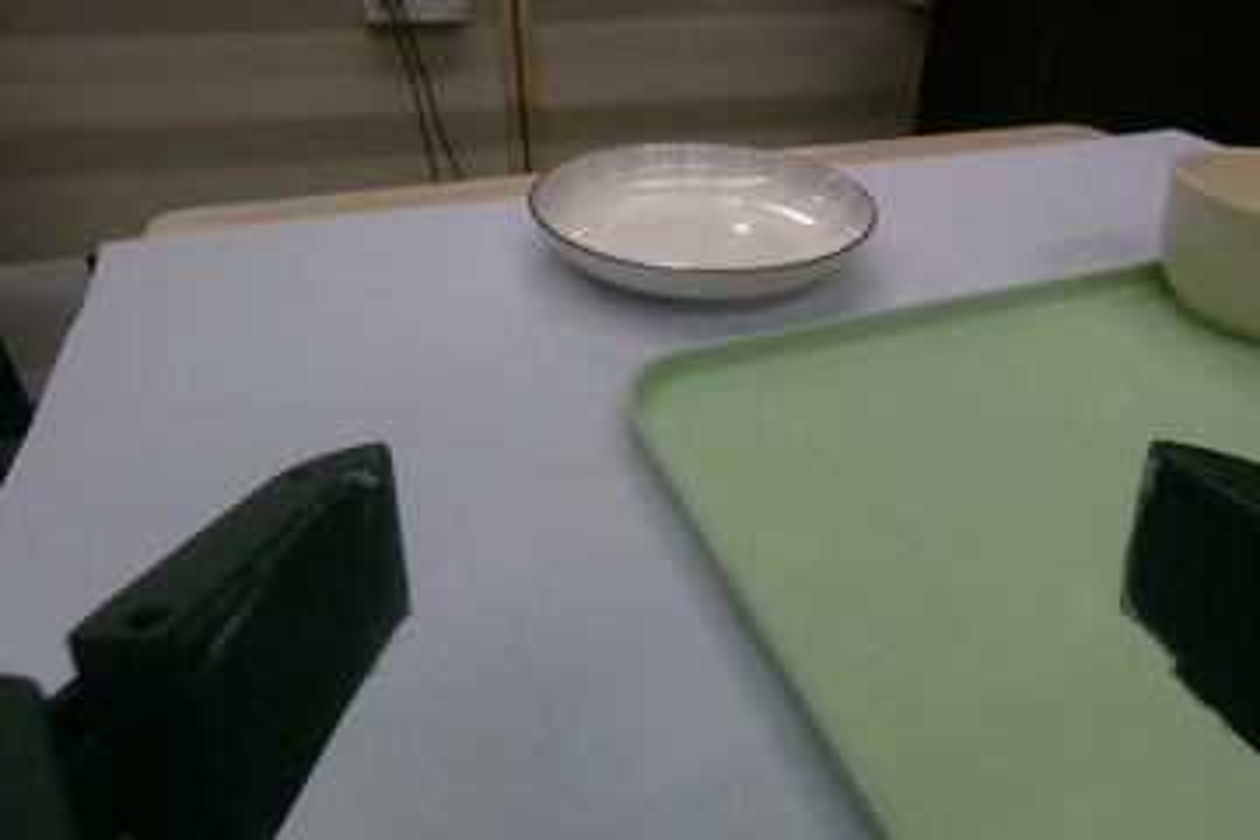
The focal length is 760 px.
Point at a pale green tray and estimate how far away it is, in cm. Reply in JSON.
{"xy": [901, 449], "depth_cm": 28.5}
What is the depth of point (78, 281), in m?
1.22
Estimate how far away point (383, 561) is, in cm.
8.6
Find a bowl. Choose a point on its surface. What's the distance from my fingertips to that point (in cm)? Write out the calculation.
Where the fingertips would meet: pixel (751, 470), depth ≈ 11.4 cm
Bowl: pixel (687, 218), depth ≈ 44.1 cm
Ahead = object depth - fingertip depth = 44.1 - 11.4 = 32.7 cm
Right of the fingertips ≈ -0.9 cm
Down from the fingertips ≈ -12.5 cm
Total distance = sqrt(ahead^2 + right^2 + down^2) = sqrt(32.7^2 + (-0.9)^2 + (-12.5)^2) = 35.0 cm
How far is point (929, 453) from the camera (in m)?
0.28
